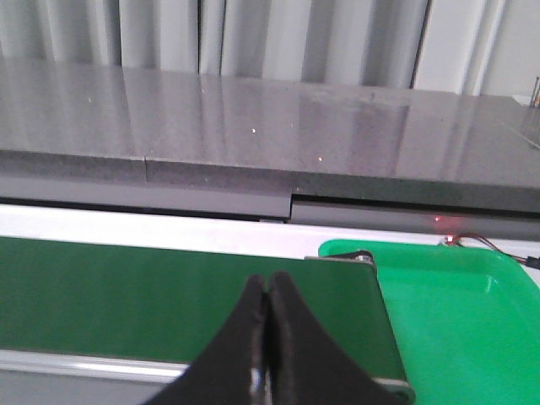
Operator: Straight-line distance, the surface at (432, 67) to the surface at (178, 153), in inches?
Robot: 32.5
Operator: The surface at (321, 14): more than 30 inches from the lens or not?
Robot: yes
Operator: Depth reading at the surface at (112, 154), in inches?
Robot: 24.4
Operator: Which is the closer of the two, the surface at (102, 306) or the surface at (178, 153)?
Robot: surface at (102, 306)
